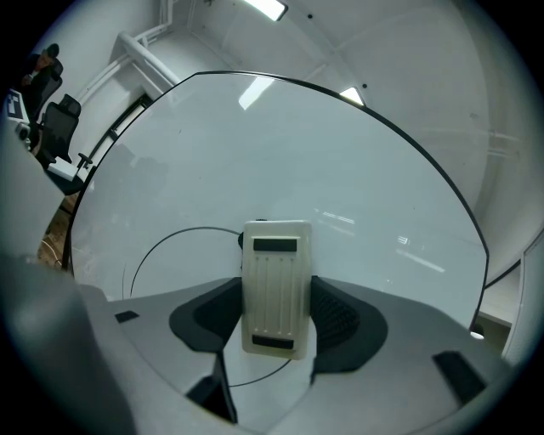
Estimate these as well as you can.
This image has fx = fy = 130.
Q1. Can you estimate how far the point at (197, 126) is from the eraser at (274, 273)?
A: 27.0 centimeters
B: 17.3 centimeters
C: 11.0 centimeters
D: 42.2 centimeters
A1. A

Q2. Between the point at (195, 111) and the point at (184, 136), what's the distance?
A: 20.1 centimeters
B: 8.4 centimeters
C: 13.0 centimeters
A2. B

Q3. Between the eraser at (274, 273) and the point at (162, 248), how much farther out is the latter?
A: 7.9 centimeters
B: 4.2 centimeters
A3. B

Q4. Does the point at (232, 172) or the point at (311, 102) sit farther from the camera?
A: the point at (232, 172)
B: the point at (311, 102)
A4. B

Q5. Between the point at (184, 136) and the point at (341, 151), which is further from where the shot was taken?
A: the point at (184, 136)
B: the point at (341, 151)
A5. A

Q6. How far apart are the point at (341, 151) and the point at (232, 172) in real space, point to point?
A: 8.0 centimeters
B: 15.0 centimeters
A6. B

Q7. Estimate how far from the lens the point at (197, 126) is.
A: 9.9 centimeters
B: 18.8 centimeters
C: 5.2 centimeters
A7. B

Q8. Estimate the camera's range to the point at (195, 111).
A: 5.6 centimeters
B: 10.7 centimeters
C: 39.4 centimeters
D: 20.6 centimeters
A8. D

